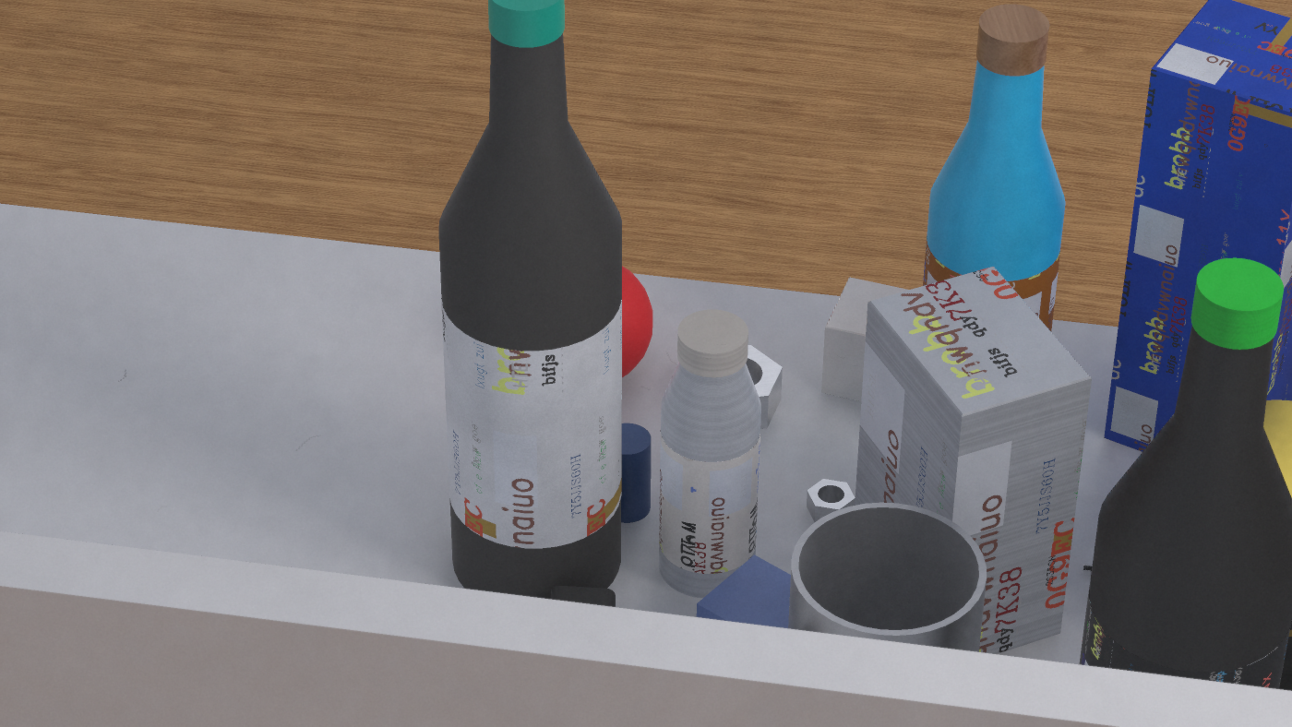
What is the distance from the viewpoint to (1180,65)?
138.4 cm

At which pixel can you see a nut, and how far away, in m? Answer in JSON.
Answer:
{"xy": [828, 494], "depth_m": 1.477}

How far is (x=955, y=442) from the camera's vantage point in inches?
51.70

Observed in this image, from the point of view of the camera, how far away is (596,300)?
132.3 centimetres

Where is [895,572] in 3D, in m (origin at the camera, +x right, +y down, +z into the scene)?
(0.103, 0.087, 1.334)

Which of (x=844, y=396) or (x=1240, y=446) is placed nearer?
(x=1240, y=446)

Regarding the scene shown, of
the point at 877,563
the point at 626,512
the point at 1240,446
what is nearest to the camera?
the point at 1240,446

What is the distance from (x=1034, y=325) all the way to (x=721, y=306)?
0.905ft

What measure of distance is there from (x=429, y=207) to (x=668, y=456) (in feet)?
4.51

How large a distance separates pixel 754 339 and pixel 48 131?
1391 mm

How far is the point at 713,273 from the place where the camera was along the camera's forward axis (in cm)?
267.2

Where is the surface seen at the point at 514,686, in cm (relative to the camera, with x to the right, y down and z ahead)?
(-3.3, 8.2, 81.7)

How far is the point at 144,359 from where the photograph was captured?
155.6cm

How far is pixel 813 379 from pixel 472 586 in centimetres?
21.9

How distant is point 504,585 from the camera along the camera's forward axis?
4.632 feet

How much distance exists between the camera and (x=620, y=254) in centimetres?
133.3

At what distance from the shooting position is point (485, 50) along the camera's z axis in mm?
2927

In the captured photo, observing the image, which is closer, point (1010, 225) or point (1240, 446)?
point (1240, 446)
